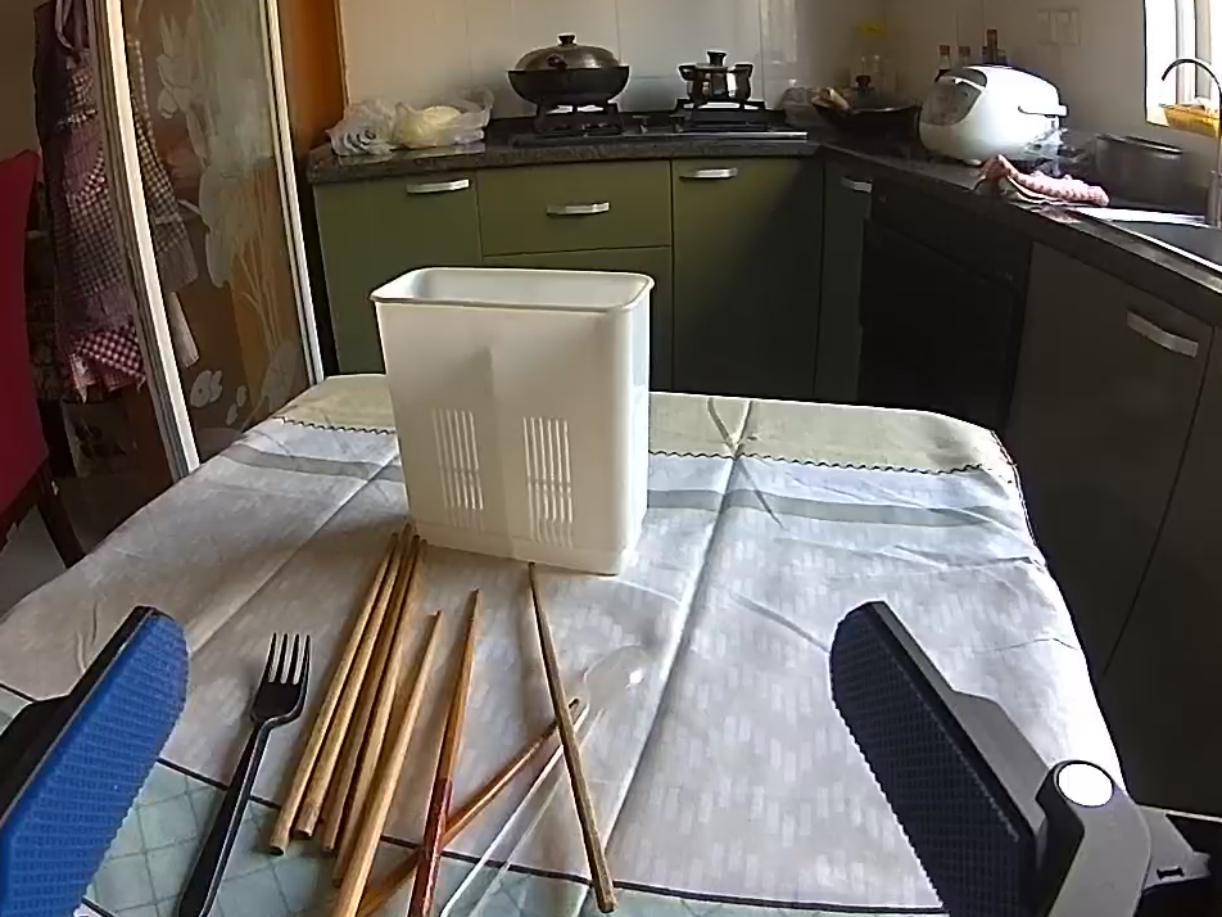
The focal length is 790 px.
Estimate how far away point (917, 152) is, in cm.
153.6
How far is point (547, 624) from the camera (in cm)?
38.8
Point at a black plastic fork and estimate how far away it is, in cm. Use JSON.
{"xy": [280, 698], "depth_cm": 35.4}
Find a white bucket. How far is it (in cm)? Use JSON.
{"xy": [515, 373], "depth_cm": 39.9}
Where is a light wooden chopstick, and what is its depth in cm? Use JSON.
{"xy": [571, 750], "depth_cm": 30.9}
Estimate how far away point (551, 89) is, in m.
1.92
